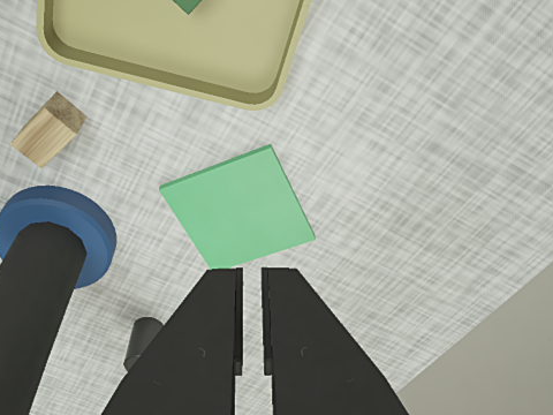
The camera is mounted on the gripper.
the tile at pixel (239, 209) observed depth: 0.409 m.
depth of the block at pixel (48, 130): 0.345 m.
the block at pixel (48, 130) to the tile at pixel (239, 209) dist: 0.142 m.
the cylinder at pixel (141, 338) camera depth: 0.462 m.
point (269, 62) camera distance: 0.346 m.
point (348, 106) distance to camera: 0.368 m.
